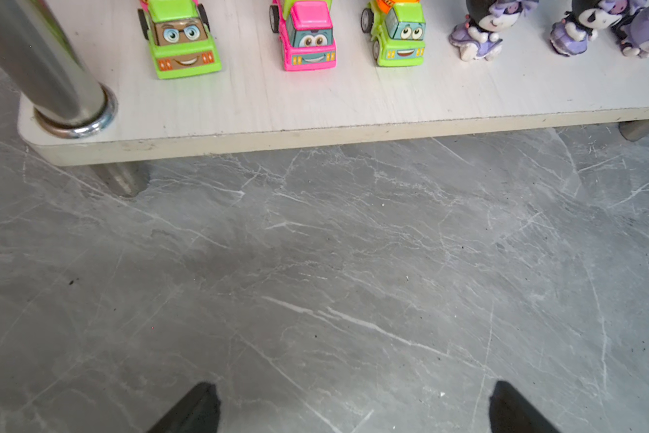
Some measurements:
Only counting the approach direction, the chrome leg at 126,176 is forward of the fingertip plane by 0.114 meters.
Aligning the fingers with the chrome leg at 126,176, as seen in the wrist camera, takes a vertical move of 0.021 meters up.
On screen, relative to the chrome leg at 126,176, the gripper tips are lower.
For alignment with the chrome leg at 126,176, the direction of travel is left.
